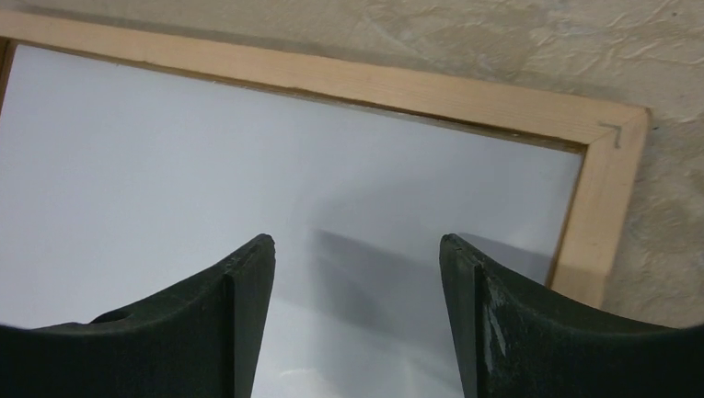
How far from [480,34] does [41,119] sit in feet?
0.795

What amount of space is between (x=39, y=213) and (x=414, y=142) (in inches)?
8.61

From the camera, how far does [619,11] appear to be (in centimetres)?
13.9

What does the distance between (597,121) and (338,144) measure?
9.6cm

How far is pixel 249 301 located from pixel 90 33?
17.6cm

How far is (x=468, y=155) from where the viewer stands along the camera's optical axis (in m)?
0.153

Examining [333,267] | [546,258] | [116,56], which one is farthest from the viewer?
[116,56]

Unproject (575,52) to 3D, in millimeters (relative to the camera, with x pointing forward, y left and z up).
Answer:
(143, -82, 54)

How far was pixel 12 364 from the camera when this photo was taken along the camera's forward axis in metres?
0.042

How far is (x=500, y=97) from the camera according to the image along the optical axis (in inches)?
5.44

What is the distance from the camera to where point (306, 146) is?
17.6 centimetres

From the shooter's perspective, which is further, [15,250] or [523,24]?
[15,250]

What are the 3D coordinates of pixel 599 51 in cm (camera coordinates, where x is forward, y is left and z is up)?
(14.1, -8.9, 5.3)

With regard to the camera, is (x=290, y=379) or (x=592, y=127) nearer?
(x=592, y=127)

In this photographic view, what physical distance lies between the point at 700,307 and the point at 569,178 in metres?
0.058

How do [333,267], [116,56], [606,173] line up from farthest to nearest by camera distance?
[116,56], [333,267], [606,173]

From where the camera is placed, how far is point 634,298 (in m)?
0.132

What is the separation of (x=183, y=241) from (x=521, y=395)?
0.168 m

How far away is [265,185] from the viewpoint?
0.182 m

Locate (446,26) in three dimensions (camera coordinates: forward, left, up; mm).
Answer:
(160, -38, 70)

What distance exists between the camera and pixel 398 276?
0.159 m

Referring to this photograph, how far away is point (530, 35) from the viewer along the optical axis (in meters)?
0.149

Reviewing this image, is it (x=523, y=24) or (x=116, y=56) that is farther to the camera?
(x=116, y=56)
